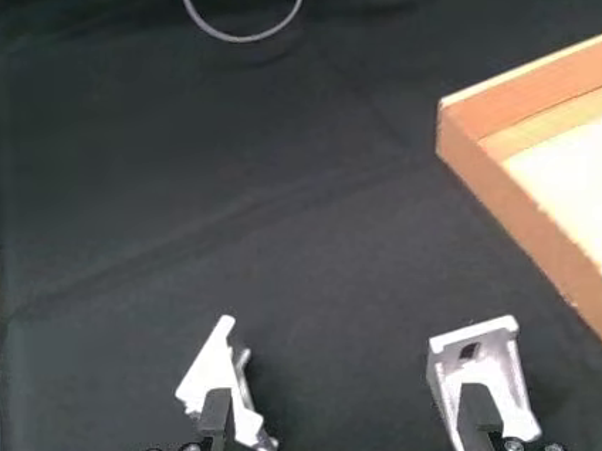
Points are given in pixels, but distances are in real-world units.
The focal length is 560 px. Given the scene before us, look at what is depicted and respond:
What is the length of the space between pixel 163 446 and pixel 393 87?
26.3 cm

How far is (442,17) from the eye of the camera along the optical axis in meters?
0.422

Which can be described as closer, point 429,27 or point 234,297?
point 234,297

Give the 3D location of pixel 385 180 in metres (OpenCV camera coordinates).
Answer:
(0.050, -0.026, 0.329)

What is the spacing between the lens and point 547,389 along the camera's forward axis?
24.7 cm

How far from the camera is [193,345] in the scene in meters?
0.281

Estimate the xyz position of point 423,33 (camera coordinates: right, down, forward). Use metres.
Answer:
(0.091, -0.143, 0.412)

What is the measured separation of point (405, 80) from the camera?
38.3cm

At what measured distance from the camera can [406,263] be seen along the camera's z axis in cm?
29.4

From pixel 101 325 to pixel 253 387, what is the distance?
91 millimetres

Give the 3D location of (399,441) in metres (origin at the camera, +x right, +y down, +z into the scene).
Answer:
(0.043, 0.093, 0.241)

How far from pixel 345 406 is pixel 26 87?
0.346 m

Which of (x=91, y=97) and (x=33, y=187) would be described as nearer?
(x=33, y=187)

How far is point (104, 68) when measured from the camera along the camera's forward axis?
430mm

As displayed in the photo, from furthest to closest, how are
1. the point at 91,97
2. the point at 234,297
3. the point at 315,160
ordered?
the point at 91,97
the point at 315,160
the point at 234,297

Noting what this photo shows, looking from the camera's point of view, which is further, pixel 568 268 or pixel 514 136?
pixel 514 136

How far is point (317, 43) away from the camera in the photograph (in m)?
0.418

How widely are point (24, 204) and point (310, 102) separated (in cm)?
19.6

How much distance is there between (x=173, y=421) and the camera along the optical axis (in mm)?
259

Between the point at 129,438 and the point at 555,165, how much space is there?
0.883 ft

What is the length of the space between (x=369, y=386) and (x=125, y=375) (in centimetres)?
11.9

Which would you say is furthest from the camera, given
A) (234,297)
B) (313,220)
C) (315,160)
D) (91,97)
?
(91,97)

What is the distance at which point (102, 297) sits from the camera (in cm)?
30.4
